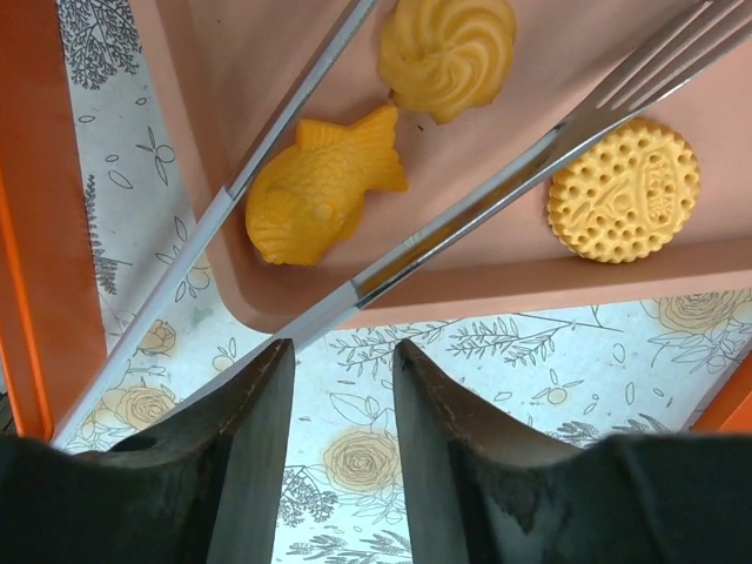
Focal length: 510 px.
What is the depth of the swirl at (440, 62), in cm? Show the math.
True size ≈ 4.0 cm
Edges: (377, 62), (511, 62)
Size in pixels = 511 - 377 = 134 px
Distance = focal length × true size / size in pixels = 510 × 4.0 / 134 = 15.2 cm
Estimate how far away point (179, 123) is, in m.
0.149
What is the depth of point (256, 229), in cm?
16.5
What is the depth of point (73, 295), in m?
0.189
